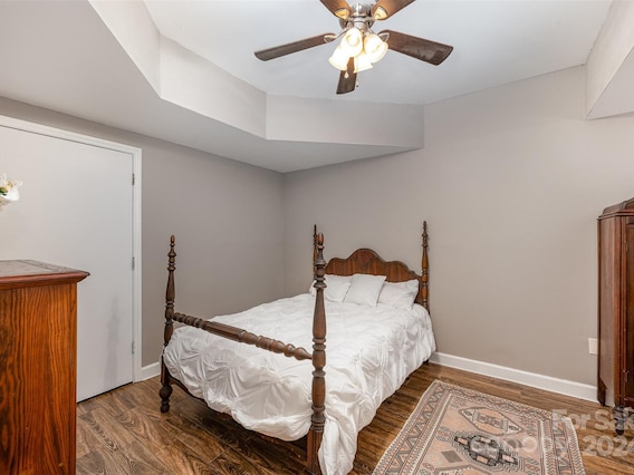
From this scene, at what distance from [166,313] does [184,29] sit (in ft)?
6.79

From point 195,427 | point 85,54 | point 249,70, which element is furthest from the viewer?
point 249,70

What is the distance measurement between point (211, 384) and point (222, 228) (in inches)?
79.1

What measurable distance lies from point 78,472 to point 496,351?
3370mm

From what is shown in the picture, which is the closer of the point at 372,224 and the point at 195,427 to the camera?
the point at 195,427

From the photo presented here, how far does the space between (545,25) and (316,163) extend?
248 centimetres

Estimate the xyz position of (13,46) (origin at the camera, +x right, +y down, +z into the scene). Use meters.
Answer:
(-1.56, -0.98, 1.53)

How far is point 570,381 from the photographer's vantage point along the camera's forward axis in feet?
8.74

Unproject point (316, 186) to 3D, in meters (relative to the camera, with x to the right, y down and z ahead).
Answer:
(-0.01, -0.70, 4.23)

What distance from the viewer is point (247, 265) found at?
3976 millimetres

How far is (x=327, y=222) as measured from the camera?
4.11 meters

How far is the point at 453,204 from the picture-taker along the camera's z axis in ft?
10.6

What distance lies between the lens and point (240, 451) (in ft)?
6.39

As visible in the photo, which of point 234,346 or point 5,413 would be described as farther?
point 234,346

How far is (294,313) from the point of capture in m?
2.86

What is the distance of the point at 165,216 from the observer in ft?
10.1

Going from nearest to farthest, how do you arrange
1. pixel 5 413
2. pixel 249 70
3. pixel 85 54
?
1. pixel 5 413
2. pixel 85 54
3. pixel 249 70

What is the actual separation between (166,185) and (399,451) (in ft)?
9.90

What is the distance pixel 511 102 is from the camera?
2.91m

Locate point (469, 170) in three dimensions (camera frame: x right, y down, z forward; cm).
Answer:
(154, -69, 313)

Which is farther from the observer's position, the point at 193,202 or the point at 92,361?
the point at 193,202

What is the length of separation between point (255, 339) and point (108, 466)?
1.15 metres

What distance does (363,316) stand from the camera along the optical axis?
2.86m
